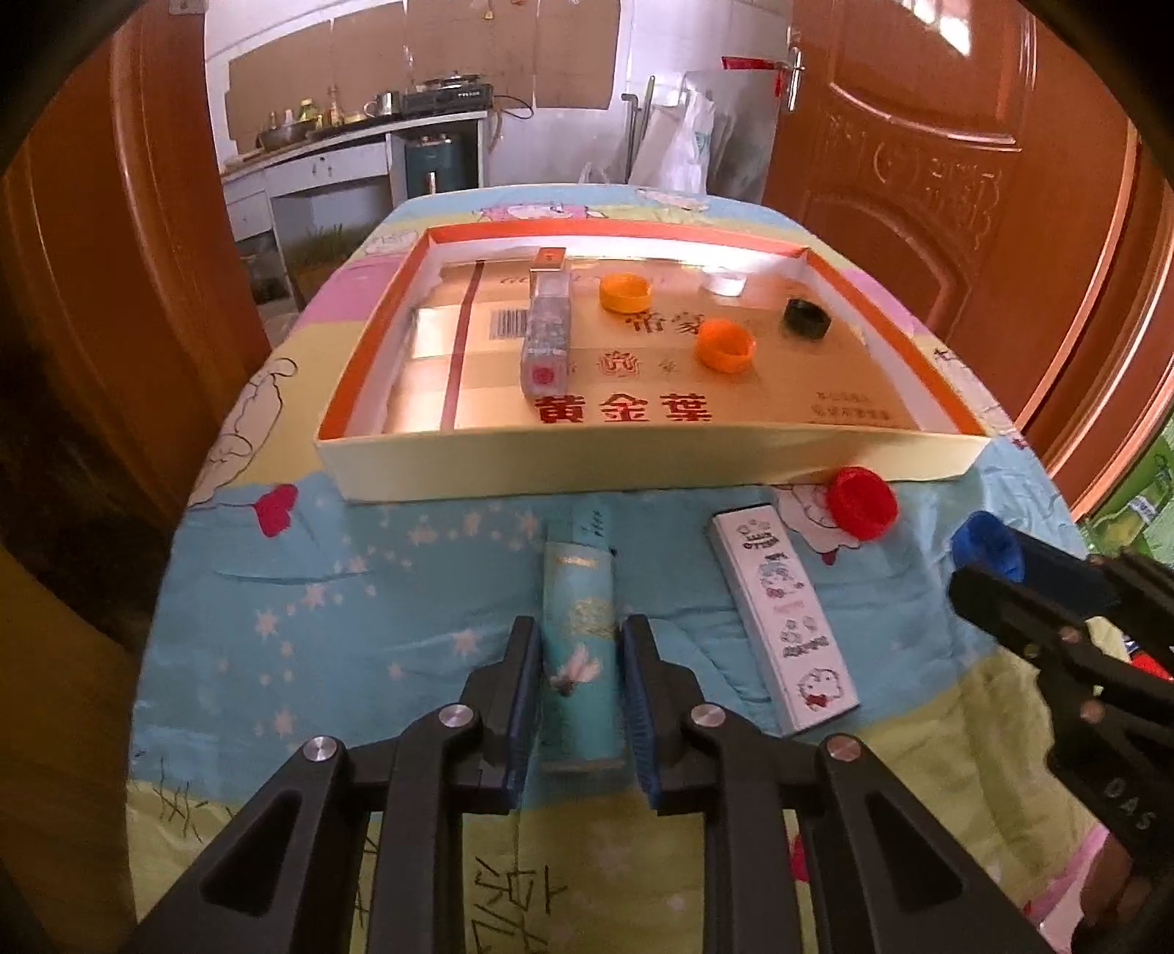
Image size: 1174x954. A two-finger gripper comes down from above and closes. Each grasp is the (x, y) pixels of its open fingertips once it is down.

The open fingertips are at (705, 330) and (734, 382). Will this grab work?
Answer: Yes

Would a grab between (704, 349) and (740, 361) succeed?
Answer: No

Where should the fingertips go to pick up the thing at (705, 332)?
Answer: [[674, 339], [769, 371]]

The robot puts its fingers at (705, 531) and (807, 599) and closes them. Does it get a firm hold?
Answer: No

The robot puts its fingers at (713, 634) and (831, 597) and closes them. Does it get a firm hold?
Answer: Yes

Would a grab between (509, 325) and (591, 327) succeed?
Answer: Yes

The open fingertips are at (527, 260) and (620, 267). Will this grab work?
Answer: No

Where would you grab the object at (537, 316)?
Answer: [[518, 308], [590, 309]]

